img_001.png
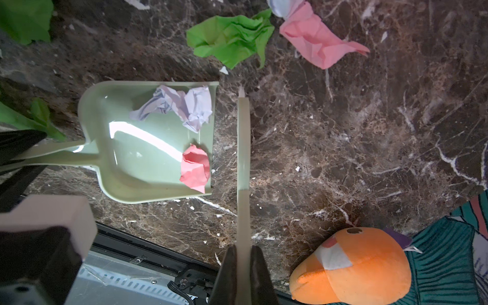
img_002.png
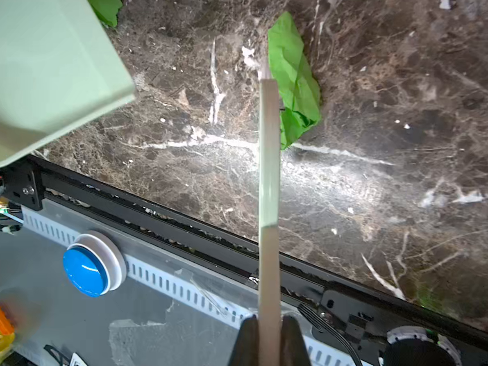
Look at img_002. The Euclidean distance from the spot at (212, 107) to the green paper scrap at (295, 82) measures 9.4 cm.
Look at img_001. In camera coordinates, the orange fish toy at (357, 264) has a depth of 23.0 cm.
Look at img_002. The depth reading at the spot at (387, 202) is 23.1 cm.
